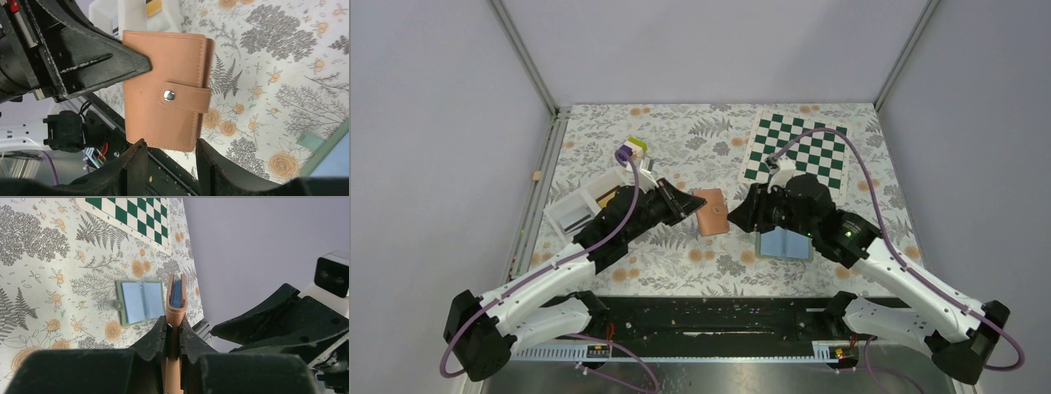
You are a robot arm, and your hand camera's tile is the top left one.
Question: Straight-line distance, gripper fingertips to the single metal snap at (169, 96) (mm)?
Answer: Around 49 millimetres to the single metal snap at (169, 96).

